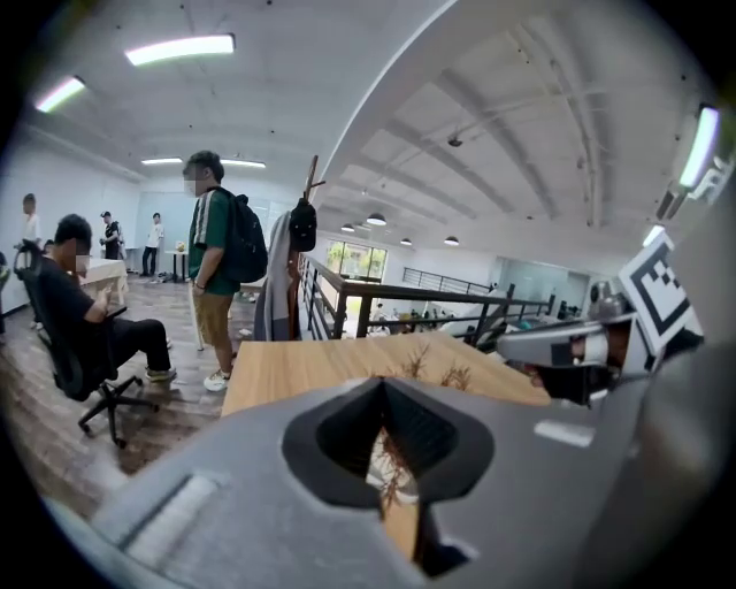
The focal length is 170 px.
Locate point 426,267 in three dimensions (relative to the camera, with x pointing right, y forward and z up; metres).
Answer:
(2.093, 6.915, 1.017)

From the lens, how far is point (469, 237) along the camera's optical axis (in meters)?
5.94

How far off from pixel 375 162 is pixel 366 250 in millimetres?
3534

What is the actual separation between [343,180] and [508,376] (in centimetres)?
586.7

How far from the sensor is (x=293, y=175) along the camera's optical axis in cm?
413.6

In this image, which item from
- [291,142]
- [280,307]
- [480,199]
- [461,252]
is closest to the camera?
[280,307]

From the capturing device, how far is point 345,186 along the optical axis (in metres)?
5.01

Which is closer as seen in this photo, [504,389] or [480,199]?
[504,389]

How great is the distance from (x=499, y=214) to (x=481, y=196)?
139.8cm

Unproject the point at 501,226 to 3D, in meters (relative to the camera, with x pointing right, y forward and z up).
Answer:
(4.472, 5.102, 2.337)

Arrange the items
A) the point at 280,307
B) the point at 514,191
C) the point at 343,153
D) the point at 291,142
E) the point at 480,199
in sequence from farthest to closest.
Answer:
1. the point at 480,199
2. the point at 514,191
3. the point at 291,142
4. the point at 343,153
5. the point at 280,307

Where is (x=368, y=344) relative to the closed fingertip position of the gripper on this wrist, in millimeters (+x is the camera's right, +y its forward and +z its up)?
(-40, 734, -209)

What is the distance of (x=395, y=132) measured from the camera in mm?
2596

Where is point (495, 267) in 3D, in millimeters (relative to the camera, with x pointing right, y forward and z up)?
(4490, 5712, 927)

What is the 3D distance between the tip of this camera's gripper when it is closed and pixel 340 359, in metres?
0.63

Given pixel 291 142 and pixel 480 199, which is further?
pixel 480 199

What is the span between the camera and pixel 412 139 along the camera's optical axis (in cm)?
275.7

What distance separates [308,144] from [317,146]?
226 millimetres

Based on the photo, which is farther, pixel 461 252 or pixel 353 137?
pixel 461 252

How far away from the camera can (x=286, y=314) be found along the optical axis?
98.0 cm

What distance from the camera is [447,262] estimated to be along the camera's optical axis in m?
6.56

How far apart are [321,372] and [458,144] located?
2825mm

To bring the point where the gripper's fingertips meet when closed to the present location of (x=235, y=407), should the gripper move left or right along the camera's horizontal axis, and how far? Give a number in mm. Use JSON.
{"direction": "left", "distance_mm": 373}

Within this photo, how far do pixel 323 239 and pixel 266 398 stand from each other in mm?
6900

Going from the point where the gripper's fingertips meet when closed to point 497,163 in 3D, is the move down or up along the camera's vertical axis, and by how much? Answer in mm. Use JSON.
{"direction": "up", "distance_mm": 2868}

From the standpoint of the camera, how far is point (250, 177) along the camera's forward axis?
3639mm

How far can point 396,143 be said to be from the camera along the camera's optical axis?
9.941 feet
